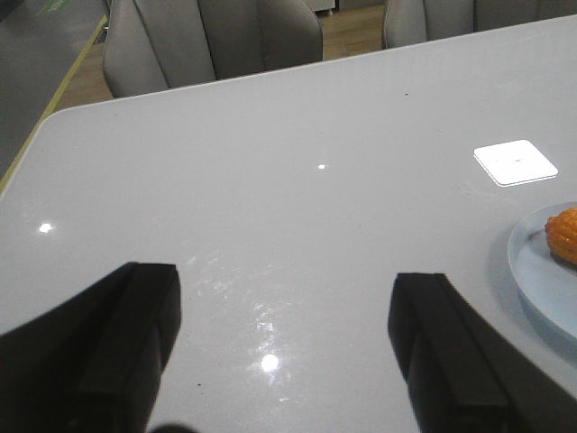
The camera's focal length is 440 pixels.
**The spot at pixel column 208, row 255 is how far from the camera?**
493 millimetres

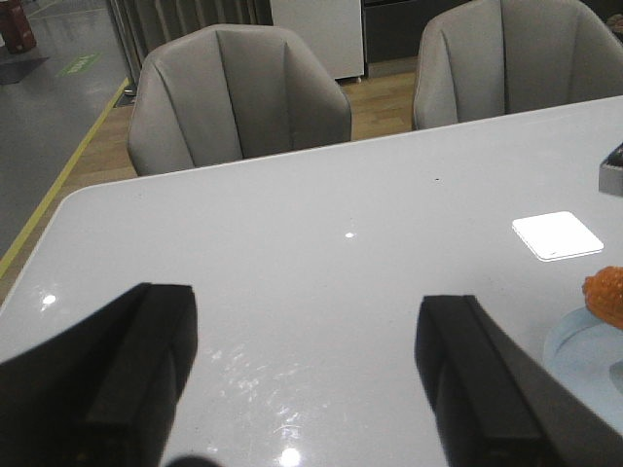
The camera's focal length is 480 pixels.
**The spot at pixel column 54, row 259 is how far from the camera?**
690 millimetres

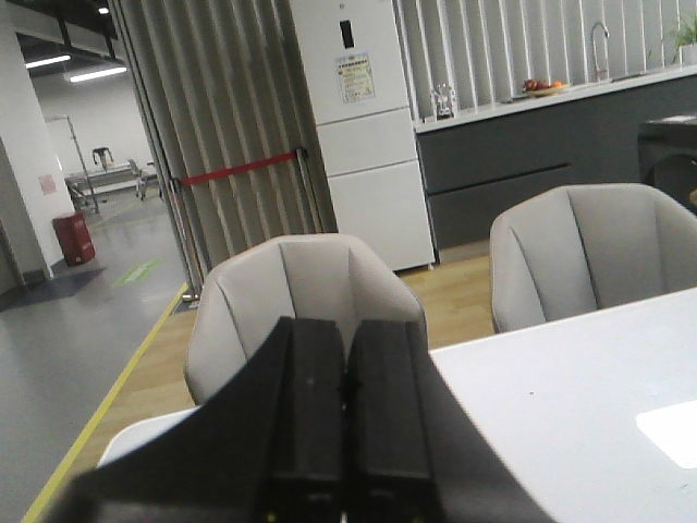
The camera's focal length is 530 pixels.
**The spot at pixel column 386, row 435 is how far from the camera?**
79 millimetres

